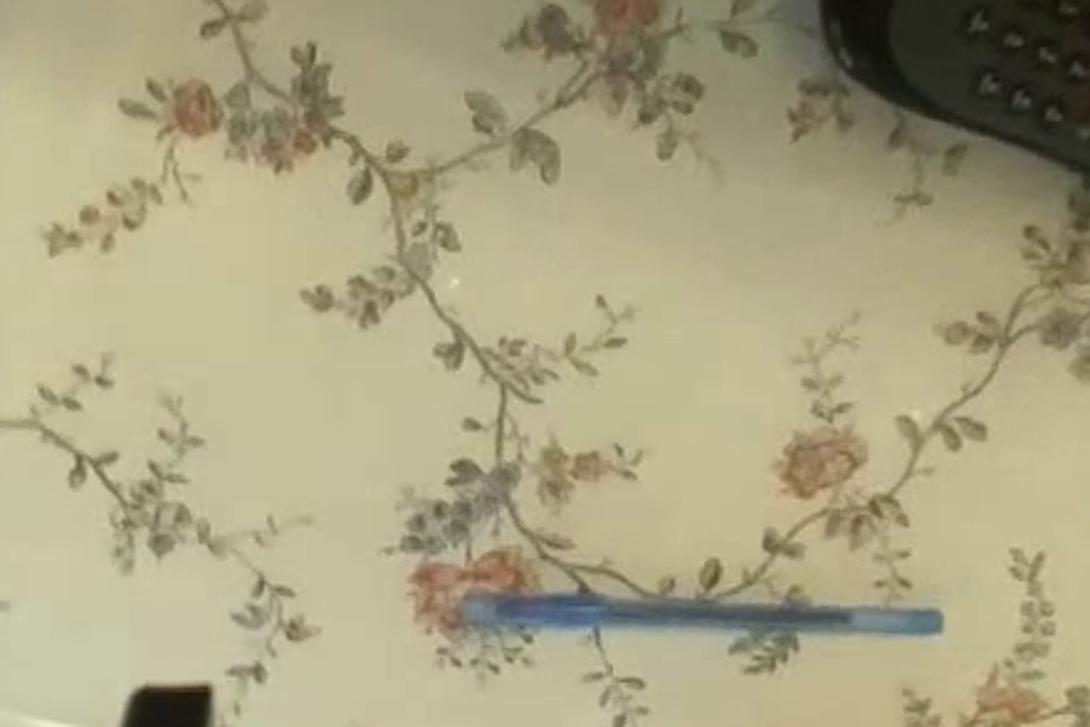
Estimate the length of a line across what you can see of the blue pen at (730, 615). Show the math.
True size ≈ 15.0 cm
Edges: (460, 610), (942, 619)
Size in pixels = sqrt((942 - 460)^2 + (619 - 610)^2) = 482 px
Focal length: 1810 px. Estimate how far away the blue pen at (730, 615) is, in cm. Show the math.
Depth = focal length * true size / size in pixels = 1810 * 15.0 / 482 = 56.3 cm
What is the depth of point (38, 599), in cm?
52.7
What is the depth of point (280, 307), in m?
0.509
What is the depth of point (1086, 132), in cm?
48.4
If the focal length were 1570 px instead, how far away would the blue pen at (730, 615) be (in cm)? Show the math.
Depth = focal length * true size / size in pixels = 1570 * 15.0 / 482 = 48.9 cm
